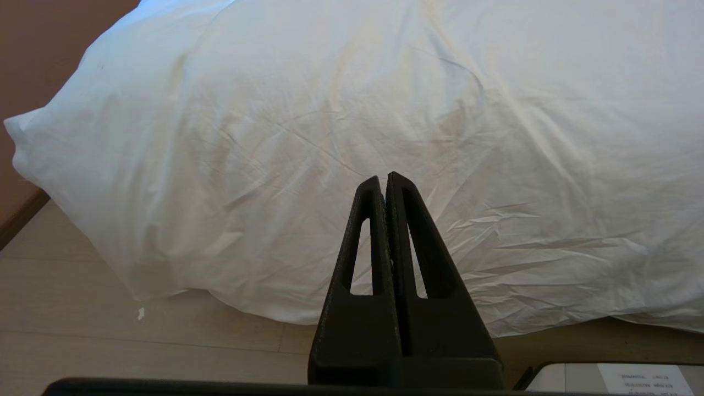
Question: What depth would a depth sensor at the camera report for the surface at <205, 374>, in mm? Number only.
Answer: 747

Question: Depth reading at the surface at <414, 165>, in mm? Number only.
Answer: 413

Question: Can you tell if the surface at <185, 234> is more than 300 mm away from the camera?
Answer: Yes.

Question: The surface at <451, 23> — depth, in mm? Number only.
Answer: 434

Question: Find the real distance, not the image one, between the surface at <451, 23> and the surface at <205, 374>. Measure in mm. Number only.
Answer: 786

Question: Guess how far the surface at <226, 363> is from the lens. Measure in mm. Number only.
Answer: 753

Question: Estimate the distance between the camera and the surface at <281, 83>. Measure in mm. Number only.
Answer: 421

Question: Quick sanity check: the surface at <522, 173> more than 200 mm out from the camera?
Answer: Yes.

